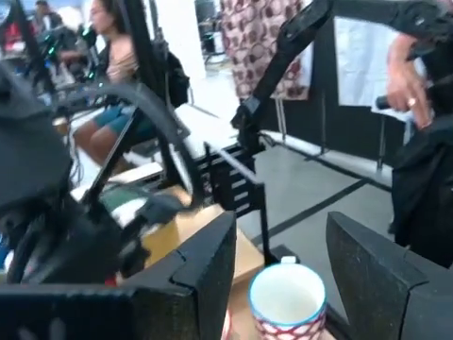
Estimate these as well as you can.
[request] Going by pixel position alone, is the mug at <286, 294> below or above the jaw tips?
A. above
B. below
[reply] B
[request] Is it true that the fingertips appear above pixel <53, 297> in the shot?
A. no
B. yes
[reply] B
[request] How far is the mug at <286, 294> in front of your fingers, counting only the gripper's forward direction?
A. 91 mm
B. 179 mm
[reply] B
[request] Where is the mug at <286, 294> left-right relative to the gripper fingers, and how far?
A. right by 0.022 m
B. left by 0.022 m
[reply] A
